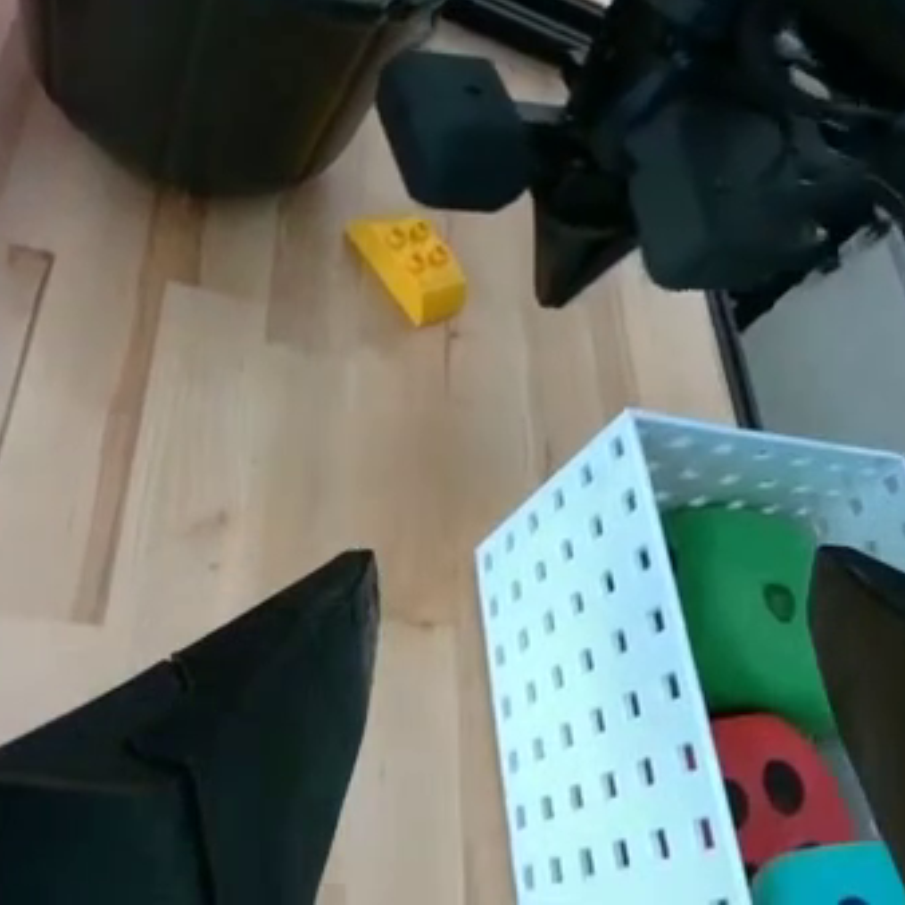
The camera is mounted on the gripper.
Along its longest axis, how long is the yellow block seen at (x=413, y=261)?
~58 mm
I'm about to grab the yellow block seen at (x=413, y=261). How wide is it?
~36 mm
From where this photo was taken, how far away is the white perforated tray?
~281 mm
